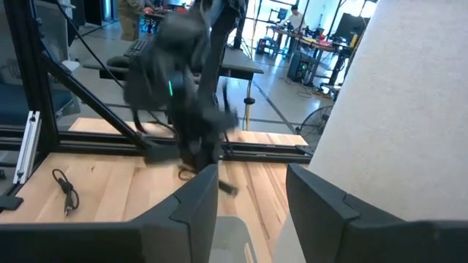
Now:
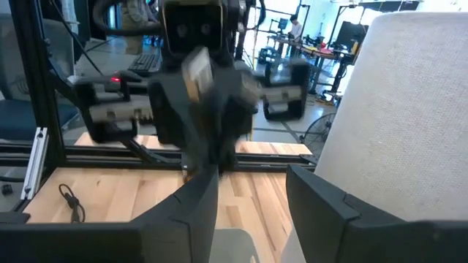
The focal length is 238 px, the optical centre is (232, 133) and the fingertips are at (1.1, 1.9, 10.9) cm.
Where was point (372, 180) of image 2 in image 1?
[371, 167]
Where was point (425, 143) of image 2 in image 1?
[428, 127]
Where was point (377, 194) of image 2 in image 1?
[376, 181]
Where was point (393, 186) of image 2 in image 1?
[392, 172]
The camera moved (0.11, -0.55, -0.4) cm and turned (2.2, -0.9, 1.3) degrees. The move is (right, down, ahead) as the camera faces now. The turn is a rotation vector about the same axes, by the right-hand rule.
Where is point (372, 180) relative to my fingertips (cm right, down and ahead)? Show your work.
In image 1: (371, 167)
Lens distortion: small
Without the rotation = (371, 167) rotated by (-2.2, 0.9, -1.3) degrees = (378, 173)
Parallax in y = 173 - 180 = -7 px, too small to triangulate
Depth by eye: about 13.7 cm
Right of the camera: about 8.2 cm
Down from the camera: about 2.8 cm
From the fingertips = (right, down, depth) - fingertips = (8.2, 2.8, 13.7) - (1.1, 1.9, 10.9) = (7.1, 0.9, 2.8) cm
Would closing now pinch that exact spot? no
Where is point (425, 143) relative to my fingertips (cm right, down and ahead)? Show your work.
In image 1: (428, 127)
Lens distortion: small, but the point shifts too little to triangulate reliably
Depth by eye: about 11.5 cm
Right of the camera: about 9.5 cm
Down from the camera: about 0.5 cm
From the fingertips = (right, down, depth) - fingertips = (9.5, 0.5, 11.5) - (1.1, 1.9, 10.9) = (8.4, -1.4, 0.6) cm
Would closing now pinch that exact spot? no
